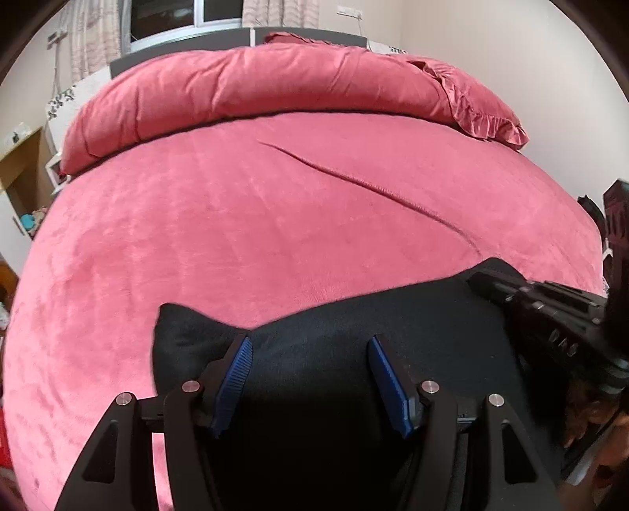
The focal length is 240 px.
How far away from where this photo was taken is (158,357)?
0.429 ft

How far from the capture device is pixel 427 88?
501 millimetres

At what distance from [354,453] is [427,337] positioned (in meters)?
0.087

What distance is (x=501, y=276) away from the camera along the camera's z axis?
0.482 feet

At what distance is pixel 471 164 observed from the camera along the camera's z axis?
1.296 feet

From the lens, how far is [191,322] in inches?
5.83

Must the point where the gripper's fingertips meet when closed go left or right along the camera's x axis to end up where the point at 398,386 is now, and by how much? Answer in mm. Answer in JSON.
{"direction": "right", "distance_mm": 33}

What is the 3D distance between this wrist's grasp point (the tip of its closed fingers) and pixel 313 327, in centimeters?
1.5

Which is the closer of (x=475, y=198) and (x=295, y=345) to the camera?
(x=295, y=345)

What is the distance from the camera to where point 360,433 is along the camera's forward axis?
9.9cm

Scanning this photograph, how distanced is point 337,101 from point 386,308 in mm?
555

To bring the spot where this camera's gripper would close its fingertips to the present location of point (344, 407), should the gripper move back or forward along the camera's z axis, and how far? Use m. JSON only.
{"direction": "back", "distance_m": 0.021}

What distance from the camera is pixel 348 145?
35.4 cm

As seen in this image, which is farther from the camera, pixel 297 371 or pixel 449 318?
pixel 449 318

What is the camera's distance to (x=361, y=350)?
0.131 metres

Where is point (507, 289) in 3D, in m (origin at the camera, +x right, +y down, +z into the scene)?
(0.150, 0.012, 0.136)

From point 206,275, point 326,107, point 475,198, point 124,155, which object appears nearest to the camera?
point 206,275

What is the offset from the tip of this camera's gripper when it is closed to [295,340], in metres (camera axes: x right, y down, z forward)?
(-0.008, 0.005, 0.009)

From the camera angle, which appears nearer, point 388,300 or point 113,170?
point 388,300

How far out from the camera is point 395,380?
0.081 metres

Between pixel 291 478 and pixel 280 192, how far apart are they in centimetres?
25.4

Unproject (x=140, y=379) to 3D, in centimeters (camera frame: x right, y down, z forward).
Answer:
(-11.7, 7.3, 12.5)

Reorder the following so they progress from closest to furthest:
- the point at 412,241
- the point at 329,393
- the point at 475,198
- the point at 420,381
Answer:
the point at 420,381, the point at 329,393, the point at 412,241, the point at 475,198

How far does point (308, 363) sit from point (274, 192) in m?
0.190

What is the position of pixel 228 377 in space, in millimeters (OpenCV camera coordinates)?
(-31, 41, 84)

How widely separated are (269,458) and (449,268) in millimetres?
211

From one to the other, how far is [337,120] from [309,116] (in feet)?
0.210
